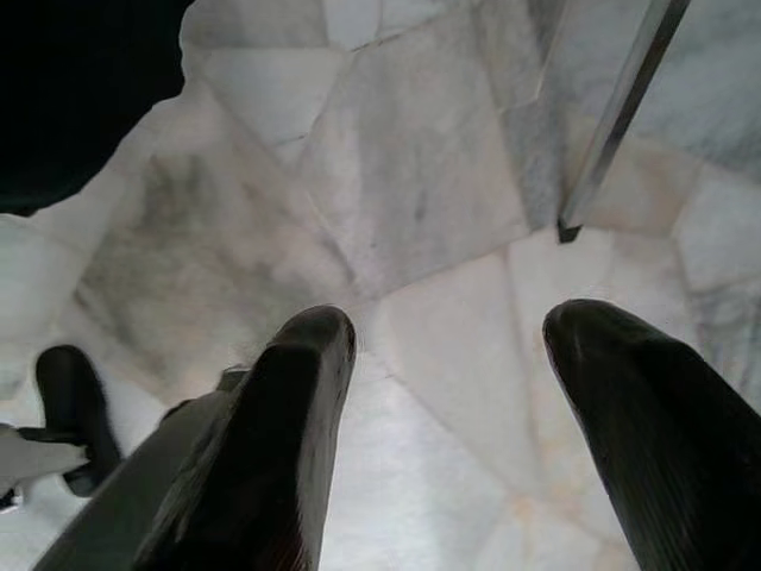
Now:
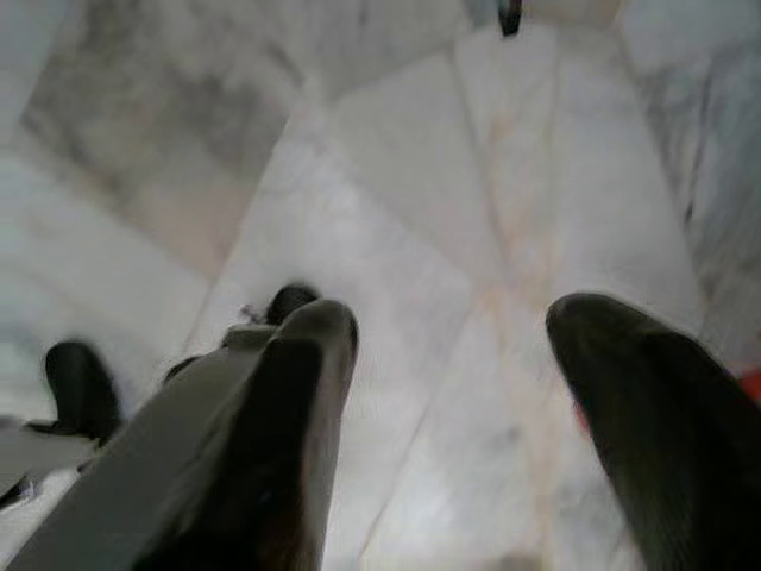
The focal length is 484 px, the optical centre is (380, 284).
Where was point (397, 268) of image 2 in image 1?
[431, 469]
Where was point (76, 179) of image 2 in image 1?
[121, 358]
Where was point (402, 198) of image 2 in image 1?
[442, 400]
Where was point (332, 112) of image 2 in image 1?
[380, 309]
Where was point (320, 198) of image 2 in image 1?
[360, 395]
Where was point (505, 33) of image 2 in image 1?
[562, 240]
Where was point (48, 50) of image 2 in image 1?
[105, 228]
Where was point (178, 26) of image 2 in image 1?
[234, 211]
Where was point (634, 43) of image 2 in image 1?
[691, 256]
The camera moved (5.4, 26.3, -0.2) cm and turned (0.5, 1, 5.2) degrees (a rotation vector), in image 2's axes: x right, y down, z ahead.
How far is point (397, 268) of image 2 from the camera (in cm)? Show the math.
Match in image 1: (431, 469)
Lens distortion: small
With the camera's turn undone = (431, 469) rotated by (-0.5, -1, -5.2) degrees = (439, 468)
Disparity in y = 468 - 268 = 200 px
Pixels from centre = 468 - 284 = 184 px
Depth = (focal length * move down - pixels from centre * move ahead) / disparity = (484 * 26.3 - 184 * (-0.2)) / 200 = (12729.2 - (-36.8)) / 200 = 12766 / 200 = 63.8 cm
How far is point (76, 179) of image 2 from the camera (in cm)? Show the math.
Match in image 1: (121, 358)
Lens distortion: small
With the camera's turn undone = (121, 358) rotated by (-0.5, -1, -5.2) degrees = (118, 387)
Disparity in y = 387 - 179 = 208 px
Pixels from centre = 387 - 284 = 103 px
Depth = (focal length * move down - pixels from centre * move ahead) / disparity = (484 * 26.3 - 103 * (-0.2)) / 208 = (12729.2 - (-20.6)) / 208 = 12749.8 / 208 = 61.3 cm
